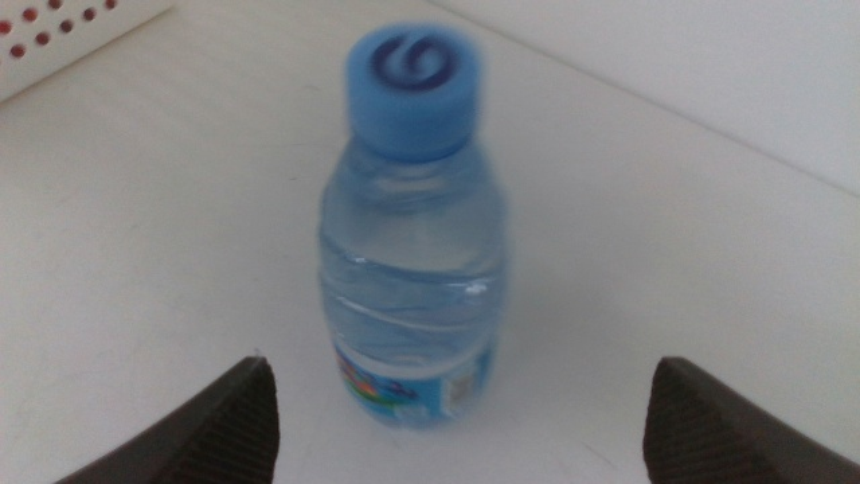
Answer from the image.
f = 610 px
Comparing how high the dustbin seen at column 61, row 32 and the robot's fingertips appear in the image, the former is higher.
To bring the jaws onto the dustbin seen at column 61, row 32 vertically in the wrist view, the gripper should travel 7 cm up.
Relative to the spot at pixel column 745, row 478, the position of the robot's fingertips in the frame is higher.
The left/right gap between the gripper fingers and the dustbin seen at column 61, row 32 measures 23 cm to the left.
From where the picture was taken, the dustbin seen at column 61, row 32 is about 38 cm away.
